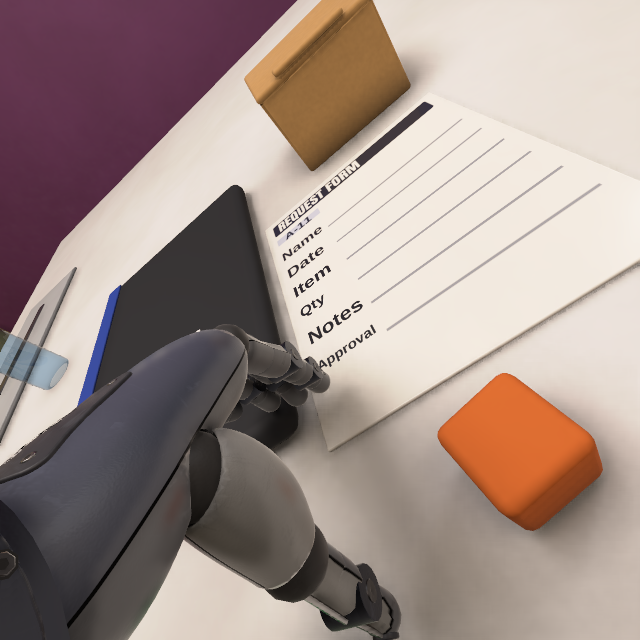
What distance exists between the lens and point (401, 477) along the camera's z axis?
0.187 m

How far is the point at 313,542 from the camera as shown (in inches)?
4.26

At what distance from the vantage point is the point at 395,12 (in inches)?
21.83

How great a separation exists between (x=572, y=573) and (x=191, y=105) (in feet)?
7.274

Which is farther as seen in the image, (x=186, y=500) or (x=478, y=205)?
(x=478, y=205)

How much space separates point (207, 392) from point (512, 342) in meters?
0.157

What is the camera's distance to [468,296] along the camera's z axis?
21.6 centimetres

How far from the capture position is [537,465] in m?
0.122

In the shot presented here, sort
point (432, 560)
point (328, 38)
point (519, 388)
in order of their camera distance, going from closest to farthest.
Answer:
point (519, 388) < point (432, 560) < point (328, 38)

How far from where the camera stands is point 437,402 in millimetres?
197

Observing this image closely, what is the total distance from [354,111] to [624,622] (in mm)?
433

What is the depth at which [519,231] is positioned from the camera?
21.9 cm

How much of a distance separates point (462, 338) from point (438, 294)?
0.037 metres

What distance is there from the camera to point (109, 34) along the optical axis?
5.315 ft

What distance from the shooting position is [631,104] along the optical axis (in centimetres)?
22.3

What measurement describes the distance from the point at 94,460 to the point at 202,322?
284mm

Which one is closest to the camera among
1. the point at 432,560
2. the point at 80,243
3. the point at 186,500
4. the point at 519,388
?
the point at 186,500

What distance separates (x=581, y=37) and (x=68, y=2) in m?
2.073

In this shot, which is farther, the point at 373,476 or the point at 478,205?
the point at 478,205

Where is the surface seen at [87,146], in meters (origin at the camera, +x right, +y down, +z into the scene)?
(-1.176, -0.878, 1.867)

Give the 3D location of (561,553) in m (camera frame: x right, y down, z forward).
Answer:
(0.090, 0.087, 0.138)

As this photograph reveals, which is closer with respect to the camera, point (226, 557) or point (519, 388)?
point (226, 557)

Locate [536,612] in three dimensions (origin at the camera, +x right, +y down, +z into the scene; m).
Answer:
(0.078, 0.106, 0.134)
